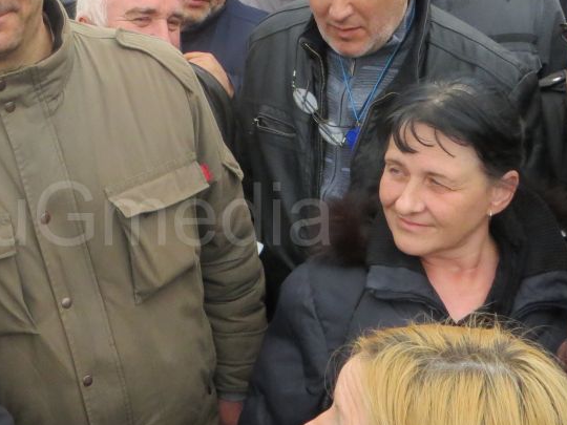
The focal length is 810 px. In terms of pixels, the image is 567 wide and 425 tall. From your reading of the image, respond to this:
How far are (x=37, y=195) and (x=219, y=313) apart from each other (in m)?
0.78

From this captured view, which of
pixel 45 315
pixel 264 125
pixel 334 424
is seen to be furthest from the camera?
pixel 264 125

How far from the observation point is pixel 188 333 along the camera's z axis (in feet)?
7.73

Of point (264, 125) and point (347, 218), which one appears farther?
point (264, 125)

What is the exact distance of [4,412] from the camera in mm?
1941

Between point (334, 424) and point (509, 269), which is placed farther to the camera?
point (509, 269)

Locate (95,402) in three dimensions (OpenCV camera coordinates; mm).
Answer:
(-512, 519, 2154)

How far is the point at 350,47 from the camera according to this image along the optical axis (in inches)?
106

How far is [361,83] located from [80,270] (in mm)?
1213

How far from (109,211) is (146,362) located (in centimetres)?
44

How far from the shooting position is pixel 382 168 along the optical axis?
93.7 inches

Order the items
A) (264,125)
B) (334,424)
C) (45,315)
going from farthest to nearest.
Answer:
(264,125) → (45,315) → (334,424)

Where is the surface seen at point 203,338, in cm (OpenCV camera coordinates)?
(-24, 38, 243)

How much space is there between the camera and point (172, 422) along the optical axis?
7.70 ft

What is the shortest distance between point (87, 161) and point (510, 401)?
4.00 ft

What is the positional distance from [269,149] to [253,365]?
0.79 meters

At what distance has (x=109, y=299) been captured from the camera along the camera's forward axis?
2.16 metres

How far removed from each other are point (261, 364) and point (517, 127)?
3.06 ft

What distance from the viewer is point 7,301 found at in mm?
2035

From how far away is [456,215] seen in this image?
2122mm

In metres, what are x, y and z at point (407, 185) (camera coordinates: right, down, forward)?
(0.31, -0.07, 2.15)

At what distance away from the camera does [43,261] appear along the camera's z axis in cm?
206

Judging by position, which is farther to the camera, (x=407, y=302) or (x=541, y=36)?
(x=541, y=36)
